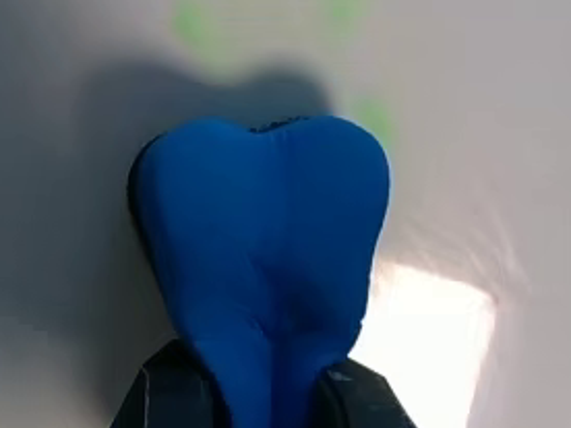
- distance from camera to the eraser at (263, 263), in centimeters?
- 10.8 centimeters.
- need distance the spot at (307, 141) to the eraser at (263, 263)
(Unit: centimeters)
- 1.7 centimeters.
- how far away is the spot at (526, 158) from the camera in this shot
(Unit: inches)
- 5.9 inches.
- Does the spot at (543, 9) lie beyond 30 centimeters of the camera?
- No.
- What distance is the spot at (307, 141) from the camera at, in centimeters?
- 11.2 centimeters.
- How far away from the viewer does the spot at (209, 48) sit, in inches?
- 5.0 inches.
